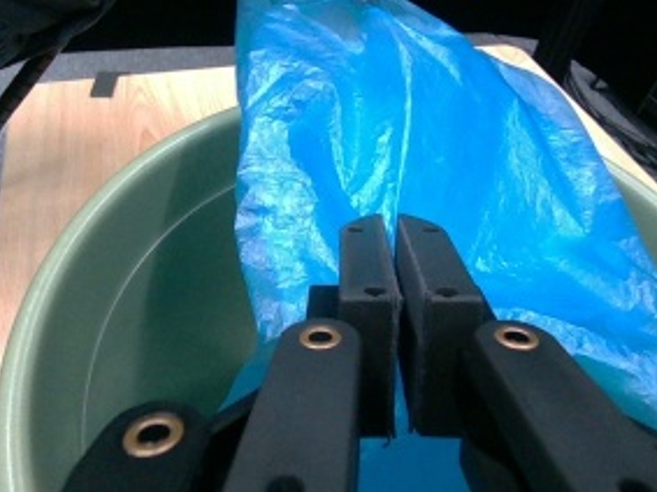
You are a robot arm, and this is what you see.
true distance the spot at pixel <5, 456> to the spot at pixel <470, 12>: 1635mm
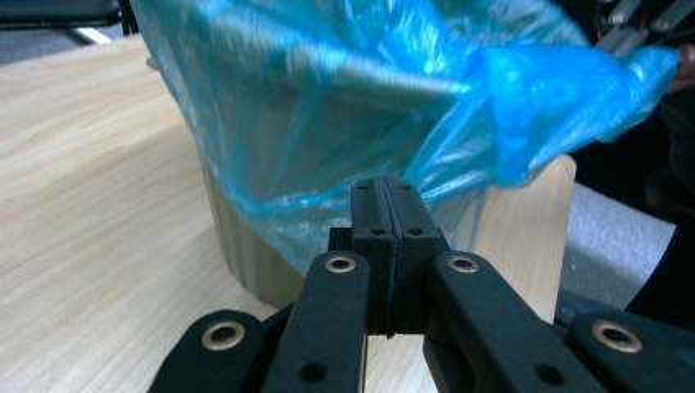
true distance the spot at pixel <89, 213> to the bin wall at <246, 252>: 152mm
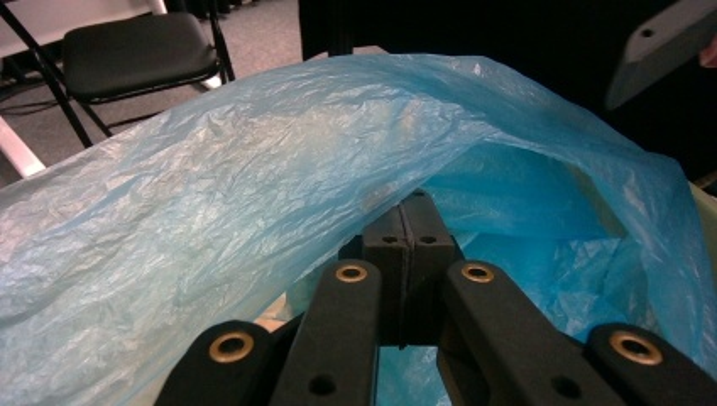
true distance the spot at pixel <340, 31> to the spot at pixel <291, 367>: 1554mm
